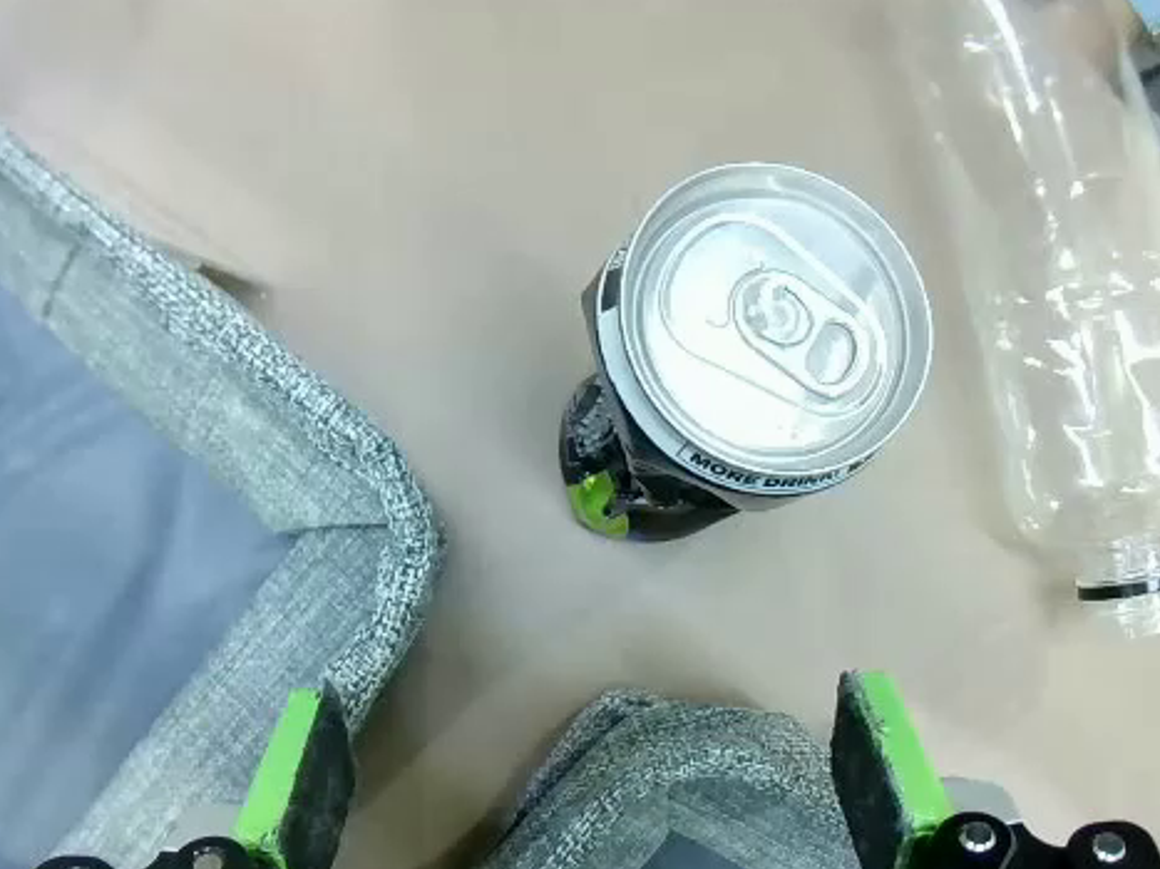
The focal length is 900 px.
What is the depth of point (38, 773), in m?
0.22
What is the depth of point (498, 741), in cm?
24.9
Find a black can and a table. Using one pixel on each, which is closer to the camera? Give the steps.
Black can: pixel (766, 348), depth: about 13.9 cm
Table: pixel (393, 78), depth: about 27.0 cm
Compare the depths: 13.9 < 27.0
Closer: black can
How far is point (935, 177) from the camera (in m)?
0.30
